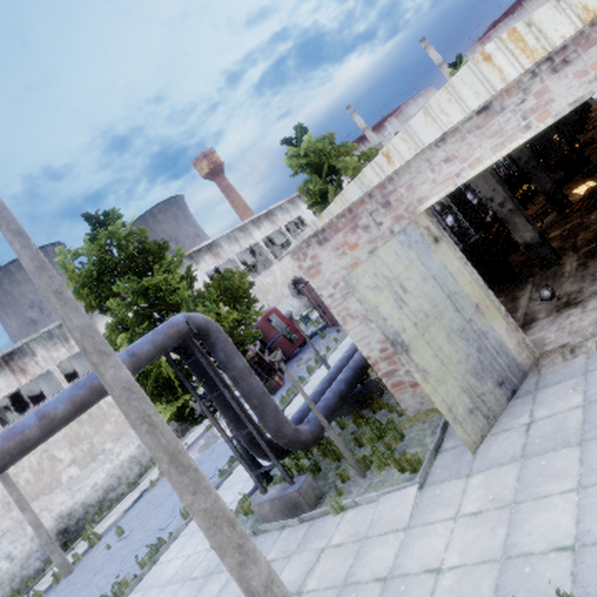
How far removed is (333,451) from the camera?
555 inches

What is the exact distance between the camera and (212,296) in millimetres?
15174

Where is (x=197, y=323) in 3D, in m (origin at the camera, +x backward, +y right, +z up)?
(-12.75, -2.45, -0.53)

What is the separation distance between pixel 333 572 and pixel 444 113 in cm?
854

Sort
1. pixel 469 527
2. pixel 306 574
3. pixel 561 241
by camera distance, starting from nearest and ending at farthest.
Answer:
pixel 469 527 → pixel 306 574 → pixel 561 241

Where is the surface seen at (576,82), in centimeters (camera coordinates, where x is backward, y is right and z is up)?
(-903, 475, 375)

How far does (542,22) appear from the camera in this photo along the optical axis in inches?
340

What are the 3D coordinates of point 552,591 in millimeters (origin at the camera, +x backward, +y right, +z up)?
(-6703, 2860, -3258)

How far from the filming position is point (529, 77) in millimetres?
9300

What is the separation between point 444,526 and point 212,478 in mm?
13329

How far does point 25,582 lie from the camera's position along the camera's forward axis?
25.2m

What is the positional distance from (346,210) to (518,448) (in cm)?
576

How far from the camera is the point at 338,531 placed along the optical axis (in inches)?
438

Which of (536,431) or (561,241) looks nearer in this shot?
(536,431)

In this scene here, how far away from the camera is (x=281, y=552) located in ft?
39.1

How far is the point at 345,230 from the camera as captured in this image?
40.4 ft

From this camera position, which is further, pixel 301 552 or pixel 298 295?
pixel 298 295

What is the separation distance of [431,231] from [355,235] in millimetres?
1844

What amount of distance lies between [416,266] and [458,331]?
1468 millimetres

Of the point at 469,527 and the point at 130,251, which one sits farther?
the point at 130,251

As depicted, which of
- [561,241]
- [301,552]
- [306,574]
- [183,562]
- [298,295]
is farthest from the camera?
[298,295]

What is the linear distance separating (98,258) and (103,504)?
1860cm

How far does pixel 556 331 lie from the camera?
12.2 meters
